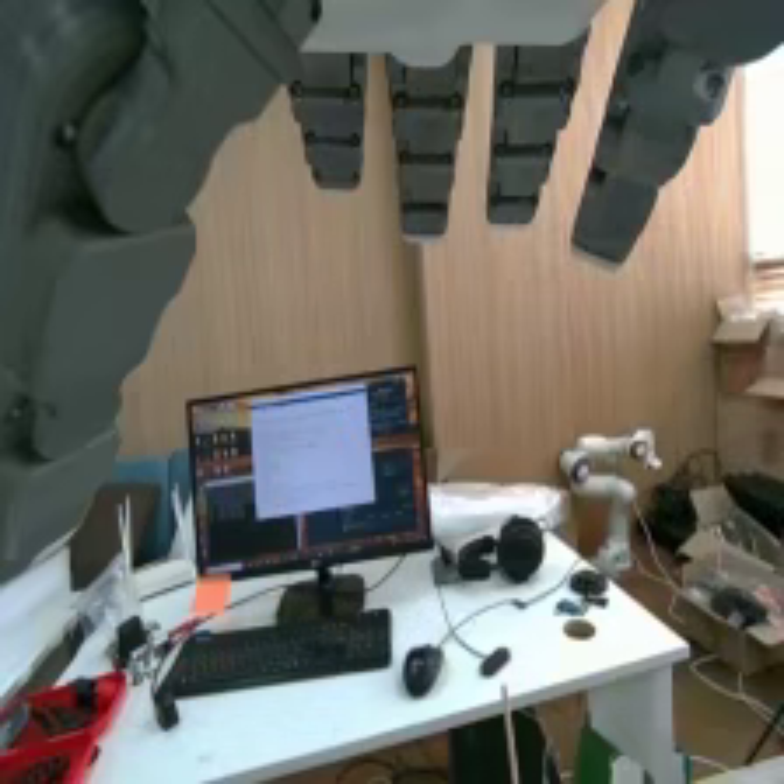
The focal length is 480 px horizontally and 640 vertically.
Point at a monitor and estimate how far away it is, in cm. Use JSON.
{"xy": [320, 474], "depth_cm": 109.2}
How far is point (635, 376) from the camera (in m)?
2.905
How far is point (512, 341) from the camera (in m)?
2.716
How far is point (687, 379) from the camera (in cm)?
298.5
